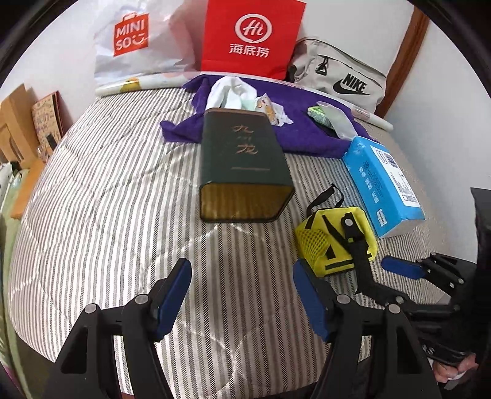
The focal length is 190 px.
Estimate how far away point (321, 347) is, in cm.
13.9
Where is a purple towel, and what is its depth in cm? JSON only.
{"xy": [301, 135], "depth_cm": 24.5}
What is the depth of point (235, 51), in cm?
33.3
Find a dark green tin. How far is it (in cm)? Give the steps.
Location: (242, 166)
Edges: (200, 165), (288, 165)
Size in the image = 288 − 200 = 88 px
Actual size ≈ 7.6 cm
Depth = focal length × actual size ÷ size in the image = 190 × 7.6 ÷ 88 = 16.4 cm
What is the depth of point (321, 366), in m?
0.128
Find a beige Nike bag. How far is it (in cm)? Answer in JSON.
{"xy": [344, 77], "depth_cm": 36.6}
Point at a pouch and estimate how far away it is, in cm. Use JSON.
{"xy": [334, 242], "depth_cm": 18.9}
